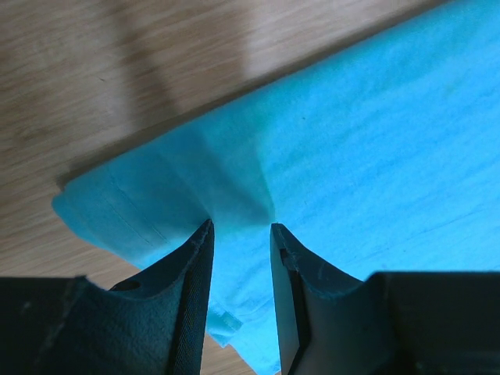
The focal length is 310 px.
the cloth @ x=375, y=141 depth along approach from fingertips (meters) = 0.022
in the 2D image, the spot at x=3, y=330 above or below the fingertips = below
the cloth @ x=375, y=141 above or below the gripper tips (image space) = above
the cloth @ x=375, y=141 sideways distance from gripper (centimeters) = right by 5.9
